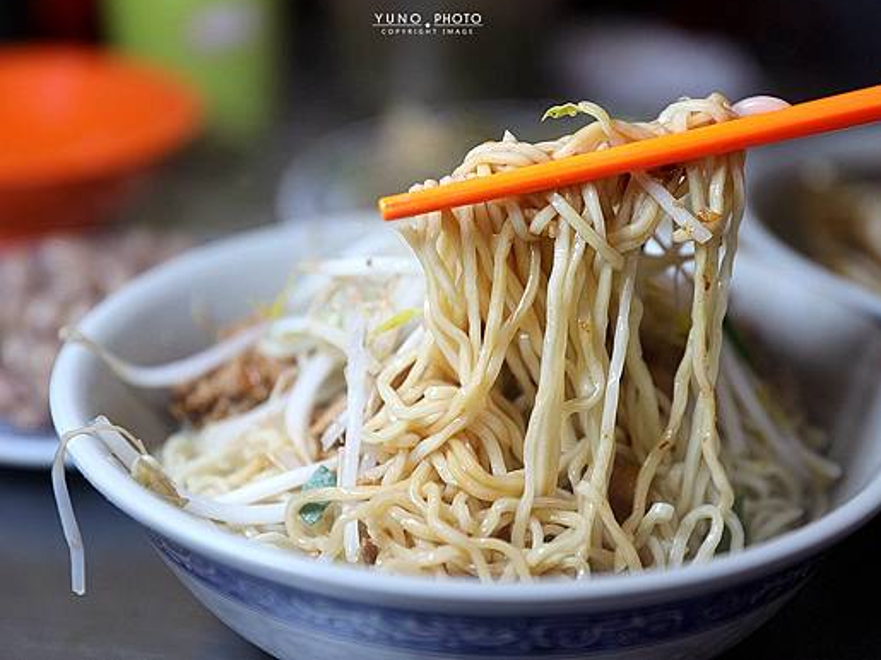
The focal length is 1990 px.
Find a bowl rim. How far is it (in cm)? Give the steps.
Position in the image: (426, 585)
Edges: (70, 455), (878, 510)
Apparent span = √((878 - 70)² + (510 - 455)²) = 810 px
Real span ≈ 15.5 cm
Distance from the camera = focal length · real span / apparent span = 1990 · 15.5 / 810 = 38.1 cm
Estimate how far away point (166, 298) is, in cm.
49.3
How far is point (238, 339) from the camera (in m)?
0.486
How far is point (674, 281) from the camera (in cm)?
44.5
